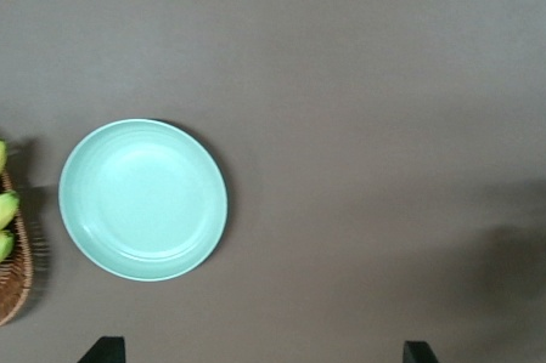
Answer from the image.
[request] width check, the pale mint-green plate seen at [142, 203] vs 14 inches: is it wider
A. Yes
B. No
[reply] B
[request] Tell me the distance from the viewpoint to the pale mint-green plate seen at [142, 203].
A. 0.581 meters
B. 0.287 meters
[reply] A
